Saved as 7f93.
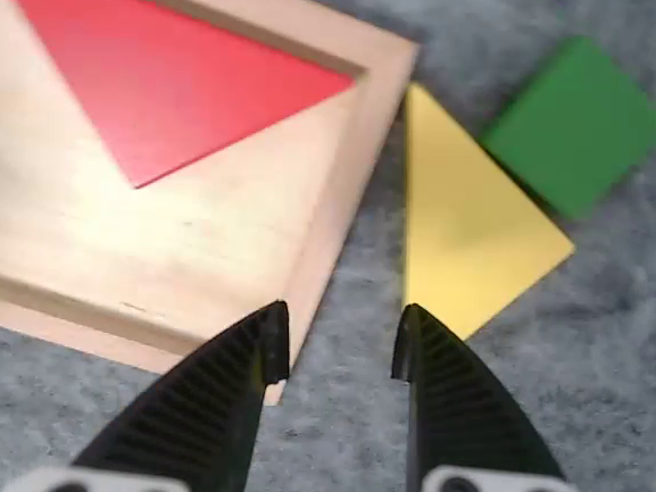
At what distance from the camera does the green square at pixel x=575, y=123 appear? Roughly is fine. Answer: Approximately 143 mm.
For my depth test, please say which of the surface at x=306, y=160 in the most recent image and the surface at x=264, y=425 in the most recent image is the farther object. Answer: The surface at x=264, y=425 in the most recent image is farther.
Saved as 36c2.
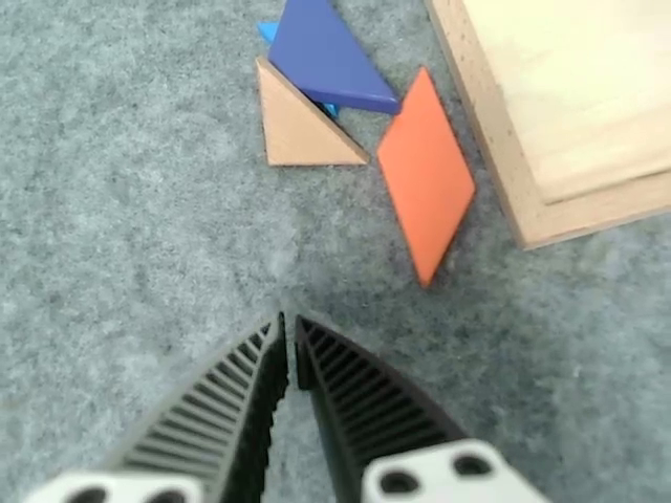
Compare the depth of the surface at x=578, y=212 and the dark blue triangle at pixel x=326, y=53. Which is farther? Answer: The dark blue triangle at pixel x=326, y=53 is further away.
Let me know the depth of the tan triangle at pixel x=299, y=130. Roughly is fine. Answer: It's roughly 147 mm from the lens.
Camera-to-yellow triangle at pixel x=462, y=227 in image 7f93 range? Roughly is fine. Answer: It's about 160 mm away.
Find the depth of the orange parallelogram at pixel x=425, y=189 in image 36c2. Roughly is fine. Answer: Roughly 141 mm.
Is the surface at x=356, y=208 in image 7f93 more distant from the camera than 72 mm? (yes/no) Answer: yes
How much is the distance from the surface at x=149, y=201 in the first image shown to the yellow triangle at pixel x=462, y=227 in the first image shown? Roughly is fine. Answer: That's roughly 98 mm.
